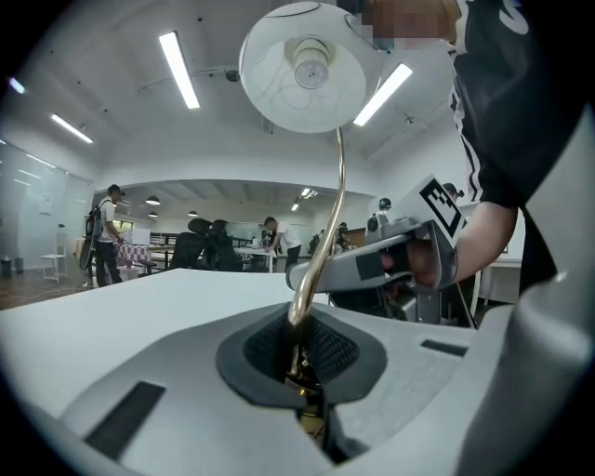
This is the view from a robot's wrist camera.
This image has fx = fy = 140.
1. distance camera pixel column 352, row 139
9.0ft.
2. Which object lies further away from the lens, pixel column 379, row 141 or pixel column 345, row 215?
Pixel column 345, row 215.
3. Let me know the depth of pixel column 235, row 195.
15.9ft.
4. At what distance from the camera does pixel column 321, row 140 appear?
9.5ft.
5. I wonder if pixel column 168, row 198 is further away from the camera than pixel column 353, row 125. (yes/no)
Yes.
